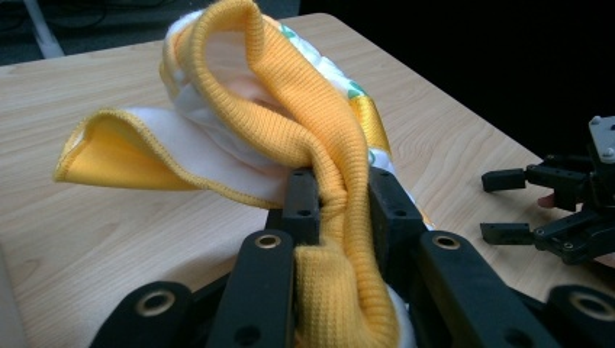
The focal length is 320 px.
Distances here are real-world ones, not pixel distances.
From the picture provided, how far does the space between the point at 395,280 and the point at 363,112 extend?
81 millimetres

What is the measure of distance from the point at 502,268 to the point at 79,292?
1.122ft

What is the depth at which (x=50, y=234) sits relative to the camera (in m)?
0.225

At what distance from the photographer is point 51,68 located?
0.330m

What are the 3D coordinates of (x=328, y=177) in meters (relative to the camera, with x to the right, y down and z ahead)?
(0.007, 0.001, 0.101)

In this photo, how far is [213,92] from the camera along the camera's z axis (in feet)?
0.306

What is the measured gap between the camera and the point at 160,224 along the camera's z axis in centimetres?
24.7

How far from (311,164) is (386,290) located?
49 mm

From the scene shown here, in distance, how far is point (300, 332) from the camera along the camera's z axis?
0.219 feet

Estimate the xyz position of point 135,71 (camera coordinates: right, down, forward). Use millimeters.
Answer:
(-196, -117, 356)

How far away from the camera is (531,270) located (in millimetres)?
297

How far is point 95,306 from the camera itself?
0.662 ft

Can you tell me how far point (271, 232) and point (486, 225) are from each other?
28.2 cm

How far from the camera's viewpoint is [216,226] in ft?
0.841

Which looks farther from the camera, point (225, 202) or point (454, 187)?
point (454, 187)

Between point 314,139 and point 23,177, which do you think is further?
point 23,177

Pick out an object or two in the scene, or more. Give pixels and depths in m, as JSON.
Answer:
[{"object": "garment", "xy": [319, 145], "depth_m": 0.106}]

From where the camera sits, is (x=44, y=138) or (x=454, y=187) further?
(x=454, y=187)
